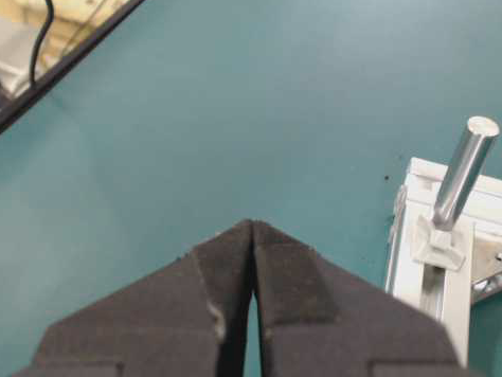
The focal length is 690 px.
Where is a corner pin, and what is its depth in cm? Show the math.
Pixel: (466, 172)
Endpoints: (448, 166), (477, 179)
Apparent span = sqrt((477 - 448)^2 + (179 - 166)^2) = 32 px
Real span: about 1.1 cm
Depth = focal length * real span / apparent span = 690 * 1.1 / 32 = 23.7 cm
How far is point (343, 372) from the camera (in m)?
0.078
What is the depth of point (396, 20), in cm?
43.5
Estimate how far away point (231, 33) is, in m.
0.404
